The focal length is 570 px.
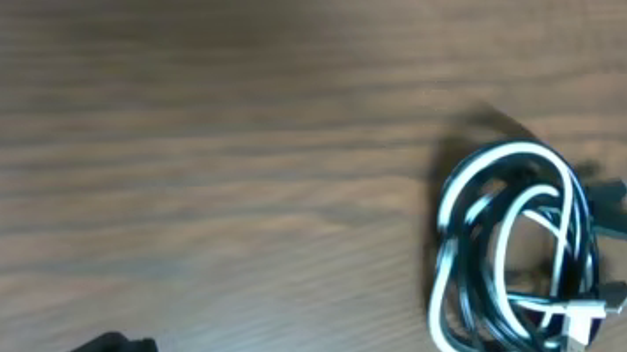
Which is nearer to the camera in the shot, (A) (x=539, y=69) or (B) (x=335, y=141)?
(B) (x=335, y=141)

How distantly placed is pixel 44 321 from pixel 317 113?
0.135 m

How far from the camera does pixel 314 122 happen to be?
266mm

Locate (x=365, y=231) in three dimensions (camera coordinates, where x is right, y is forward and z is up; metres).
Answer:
(0.025, 0.265, -0.026)

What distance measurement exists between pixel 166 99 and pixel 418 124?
11.5 centimetres

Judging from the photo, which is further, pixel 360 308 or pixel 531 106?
pixel 531 106

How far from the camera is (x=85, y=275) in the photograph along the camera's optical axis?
0.238 metres

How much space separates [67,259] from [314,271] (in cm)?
9.6

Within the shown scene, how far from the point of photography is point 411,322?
0.264 meters

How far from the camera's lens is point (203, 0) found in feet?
0.858

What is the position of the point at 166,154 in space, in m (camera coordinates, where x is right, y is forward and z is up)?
(-0.059, 0.250, 0.009)

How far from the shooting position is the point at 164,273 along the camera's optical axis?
0.802ft

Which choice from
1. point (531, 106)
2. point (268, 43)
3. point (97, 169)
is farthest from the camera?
point (531, 106)

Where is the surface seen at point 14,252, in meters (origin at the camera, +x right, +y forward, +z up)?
(-0.109, 0.234, -0.028)

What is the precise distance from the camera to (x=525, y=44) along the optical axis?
29.8 cm

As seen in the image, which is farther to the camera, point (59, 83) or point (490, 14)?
point (490, 14)

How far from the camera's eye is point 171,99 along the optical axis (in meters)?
0.253

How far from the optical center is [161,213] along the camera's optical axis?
24.7 cm

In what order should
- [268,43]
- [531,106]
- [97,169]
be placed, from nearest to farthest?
[97,169]
[268,43]
[531,106]

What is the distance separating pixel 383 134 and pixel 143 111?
105 millimetres

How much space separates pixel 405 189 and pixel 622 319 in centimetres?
14.5

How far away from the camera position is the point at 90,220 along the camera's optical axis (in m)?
0.241

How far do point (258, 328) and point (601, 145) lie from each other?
20.8 cm
